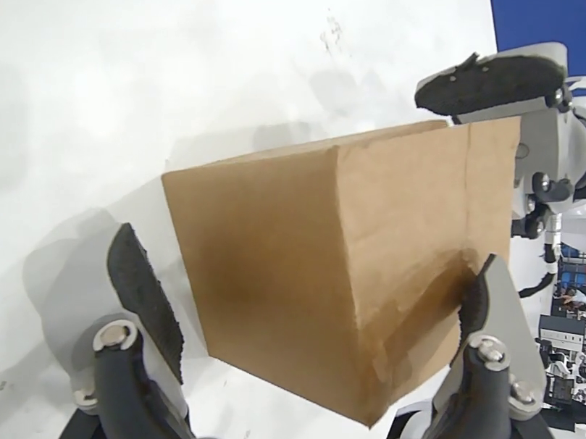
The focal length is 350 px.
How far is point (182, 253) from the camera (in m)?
0.138
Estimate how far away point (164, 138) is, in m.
0.131
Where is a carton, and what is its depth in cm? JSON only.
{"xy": [319, 258], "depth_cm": 8.8}
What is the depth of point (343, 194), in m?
0.080
